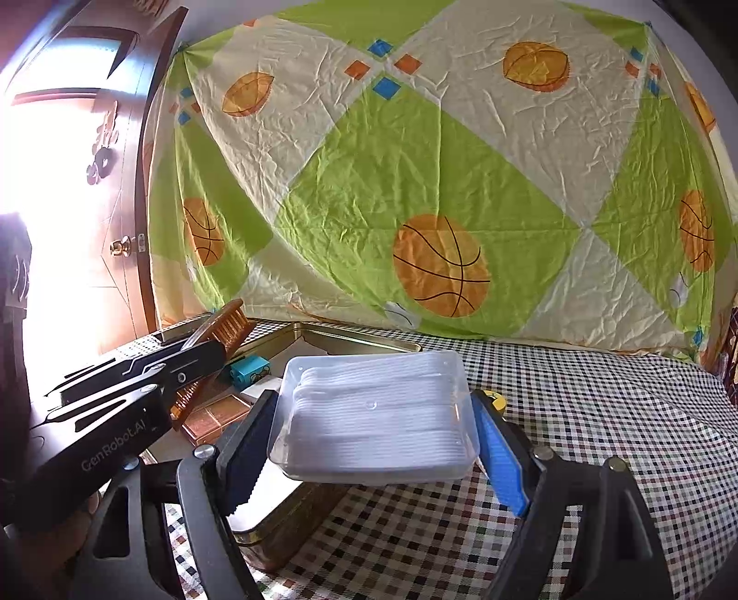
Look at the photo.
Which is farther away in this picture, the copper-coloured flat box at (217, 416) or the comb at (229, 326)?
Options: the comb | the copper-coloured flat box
the copper-coloured flat box
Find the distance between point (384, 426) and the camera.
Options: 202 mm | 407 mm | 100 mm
100 mm
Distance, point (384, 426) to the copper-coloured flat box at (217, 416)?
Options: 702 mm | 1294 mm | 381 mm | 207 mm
207 mm
